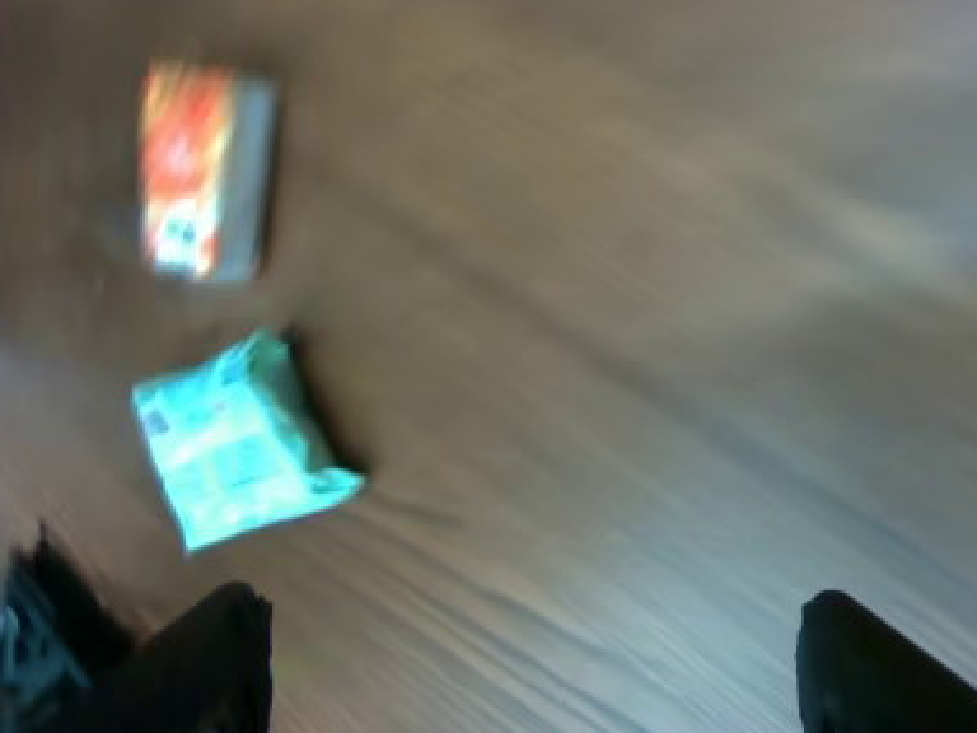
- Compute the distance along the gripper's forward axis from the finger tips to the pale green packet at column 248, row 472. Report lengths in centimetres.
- 19.8 cm
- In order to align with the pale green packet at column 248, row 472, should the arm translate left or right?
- left
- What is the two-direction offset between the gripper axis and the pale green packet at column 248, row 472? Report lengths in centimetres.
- left 12.2 cm, then down 11.5 cm
